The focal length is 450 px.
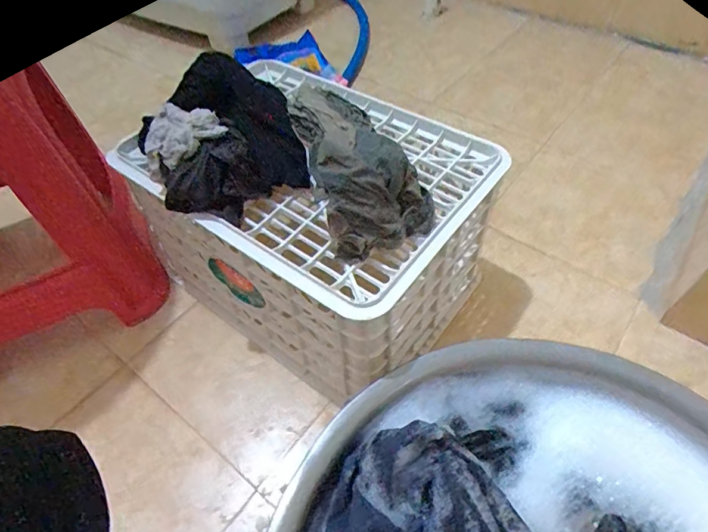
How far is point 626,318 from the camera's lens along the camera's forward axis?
736 millimetres

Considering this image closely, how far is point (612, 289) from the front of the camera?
0.78 m

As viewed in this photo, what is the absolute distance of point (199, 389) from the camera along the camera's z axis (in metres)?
0.70

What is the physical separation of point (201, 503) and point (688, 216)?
0.98 m

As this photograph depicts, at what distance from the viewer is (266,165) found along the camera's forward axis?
1.822 ft

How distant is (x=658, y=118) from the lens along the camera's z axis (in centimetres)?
108.4

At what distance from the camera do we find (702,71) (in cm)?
120.4

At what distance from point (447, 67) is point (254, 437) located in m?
1.04

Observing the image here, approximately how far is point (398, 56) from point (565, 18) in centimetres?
62.9

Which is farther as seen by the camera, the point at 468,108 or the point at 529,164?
the point at 468,108

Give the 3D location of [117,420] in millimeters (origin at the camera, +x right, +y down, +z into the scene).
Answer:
(-358, 234, 685)

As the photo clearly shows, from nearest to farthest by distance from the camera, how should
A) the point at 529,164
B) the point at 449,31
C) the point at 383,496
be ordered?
the point at 383,496, the point at 529,164, the point at 449,31

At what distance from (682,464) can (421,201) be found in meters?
0.39

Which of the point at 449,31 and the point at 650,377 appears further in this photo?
the point at 449,31

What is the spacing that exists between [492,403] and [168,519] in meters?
0.44

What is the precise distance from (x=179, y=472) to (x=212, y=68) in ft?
1.84

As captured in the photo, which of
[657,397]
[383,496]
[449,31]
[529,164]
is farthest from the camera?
[449,31]

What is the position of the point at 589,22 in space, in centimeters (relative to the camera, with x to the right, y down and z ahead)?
(72.8, -75.2, 139.9)

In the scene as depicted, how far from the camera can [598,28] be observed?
139.6 cm

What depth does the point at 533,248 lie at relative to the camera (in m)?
0.83

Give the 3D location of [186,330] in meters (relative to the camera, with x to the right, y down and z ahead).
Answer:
(-0.289, 0.111, 0.781)

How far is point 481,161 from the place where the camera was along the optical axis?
0.61 metres

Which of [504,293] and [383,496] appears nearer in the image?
[383,496]
